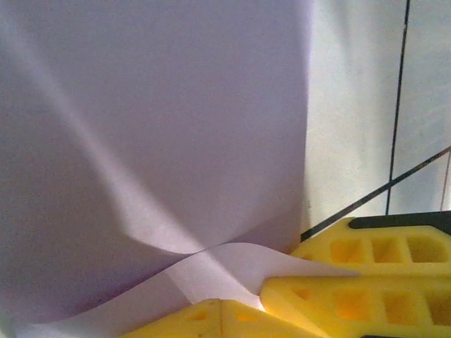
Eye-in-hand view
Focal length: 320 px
How far in front of the end effector tip, along its axis, is the paper seen at (157,123)? No need to be exact.
10 millimetres
Which way, and how far, should the hand shift sideways to be centered on the paper seen at (157,123)? No need to be exact.
left by 15 millimetres
